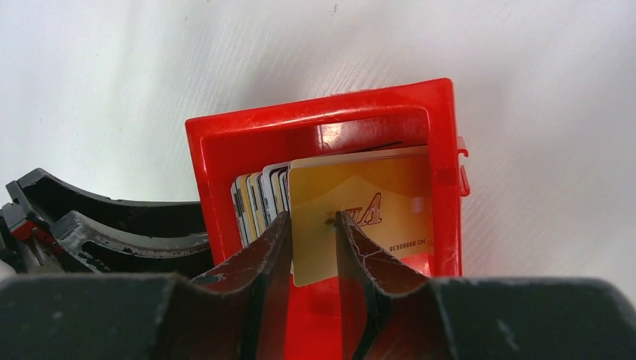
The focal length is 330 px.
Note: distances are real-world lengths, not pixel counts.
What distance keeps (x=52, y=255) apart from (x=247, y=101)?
0.143 meters

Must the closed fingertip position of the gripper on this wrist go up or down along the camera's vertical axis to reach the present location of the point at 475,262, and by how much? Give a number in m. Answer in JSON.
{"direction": "down", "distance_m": 0.033}

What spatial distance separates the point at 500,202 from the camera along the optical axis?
0.601 feet

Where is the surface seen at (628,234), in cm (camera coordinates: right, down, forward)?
(15.9, 2.7, 16.5)

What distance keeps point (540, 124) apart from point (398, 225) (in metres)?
0.095

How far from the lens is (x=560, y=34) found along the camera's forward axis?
6.14 inches

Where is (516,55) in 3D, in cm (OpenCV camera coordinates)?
(10.2, -6.5, 16.4)

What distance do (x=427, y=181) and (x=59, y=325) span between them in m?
0.140

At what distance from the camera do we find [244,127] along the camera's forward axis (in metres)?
0.146

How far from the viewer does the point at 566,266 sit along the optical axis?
0.584 ft

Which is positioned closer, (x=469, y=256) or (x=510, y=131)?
(x=510, y=131)

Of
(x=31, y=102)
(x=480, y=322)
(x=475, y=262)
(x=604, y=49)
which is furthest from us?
(x=31, y=102)

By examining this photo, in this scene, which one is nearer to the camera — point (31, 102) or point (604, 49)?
point (604, 49)

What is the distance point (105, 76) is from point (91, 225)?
0.664 feet

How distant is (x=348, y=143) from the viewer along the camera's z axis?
0.580ft

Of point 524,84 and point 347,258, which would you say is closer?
point 347,258

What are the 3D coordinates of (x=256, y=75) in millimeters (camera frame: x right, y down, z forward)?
(-41, -72, 221)

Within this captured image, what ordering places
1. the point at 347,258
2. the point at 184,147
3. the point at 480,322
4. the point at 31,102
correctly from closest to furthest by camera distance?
the point at 480,322
the point at 347,258
the point at 184,147
the point at 31,102

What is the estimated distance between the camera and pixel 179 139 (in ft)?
0.849

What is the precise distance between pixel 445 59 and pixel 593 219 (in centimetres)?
11.5

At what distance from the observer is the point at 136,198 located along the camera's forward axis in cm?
29.2

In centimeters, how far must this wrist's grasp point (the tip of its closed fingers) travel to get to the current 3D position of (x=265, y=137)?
5.1

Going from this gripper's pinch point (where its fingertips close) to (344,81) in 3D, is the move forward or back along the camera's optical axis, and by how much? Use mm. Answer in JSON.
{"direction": "forward", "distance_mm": 50}

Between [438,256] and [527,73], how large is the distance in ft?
0.355

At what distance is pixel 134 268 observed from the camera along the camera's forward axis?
0.137 metres

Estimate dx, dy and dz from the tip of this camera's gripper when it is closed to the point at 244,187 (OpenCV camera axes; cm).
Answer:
(-3.4, -1.3, 1.0)

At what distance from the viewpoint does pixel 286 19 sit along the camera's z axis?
204 mm
